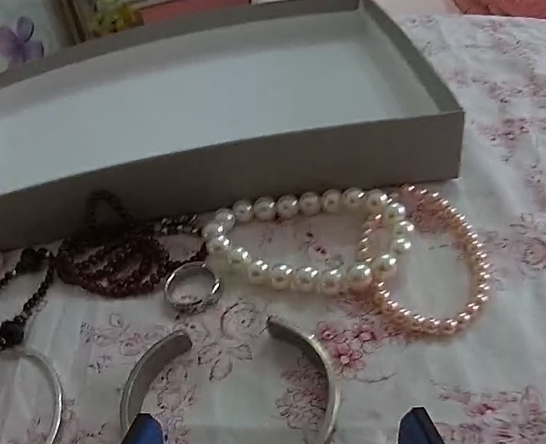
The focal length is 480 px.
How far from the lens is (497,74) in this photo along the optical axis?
0.286 metres

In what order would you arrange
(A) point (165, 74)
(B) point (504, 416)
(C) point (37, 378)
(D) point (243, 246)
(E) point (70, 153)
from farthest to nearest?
(A) point (165, 74) → (E) point (70, 153) → (D) point (243, 246) → (C) point (37, 378) → (B) point (504, 416)

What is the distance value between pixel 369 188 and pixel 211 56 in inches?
8.01

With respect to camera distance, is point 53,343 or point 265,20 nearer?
point 53,343

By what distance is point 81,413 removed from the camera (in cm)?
14.6

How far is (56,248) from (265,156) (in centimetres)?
10.7

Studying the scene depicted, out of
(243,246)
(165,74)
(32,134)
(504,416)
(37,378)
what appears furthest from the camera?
(165,74)

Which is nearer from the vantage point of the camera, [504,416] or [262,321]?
[504,416]

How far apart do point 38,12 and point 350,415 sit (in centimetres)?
215.7

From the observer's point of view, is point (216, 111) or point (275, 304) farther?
point (216, 111)

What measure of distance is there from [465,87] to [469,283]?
0.525ft

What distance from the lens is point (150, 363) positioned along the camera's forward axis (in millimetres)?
151

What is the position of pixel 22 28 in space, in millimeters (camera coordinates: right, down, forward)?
(-982, -804, 1640)

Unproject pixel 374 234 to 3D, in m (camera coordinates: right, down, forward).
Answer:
(0.040, 0.004, 0.188)

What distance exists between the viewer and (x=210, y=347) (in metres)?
0.159

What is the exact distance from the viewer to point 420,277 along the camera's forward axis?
169mm

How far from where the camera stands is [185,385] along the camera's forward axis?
149 millimetres

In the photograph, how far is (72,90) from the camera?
1.171 feet

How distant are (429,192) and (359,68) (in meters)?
0.138

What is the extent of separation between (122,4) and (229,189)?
2021 millimetres

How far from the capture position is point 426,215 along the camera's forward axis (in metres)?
0.193

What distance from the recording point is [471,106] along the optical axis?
0.256 metres

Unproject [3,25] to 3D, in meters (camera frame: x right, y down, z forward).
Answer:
(-0.991, -0.771, 1.507)
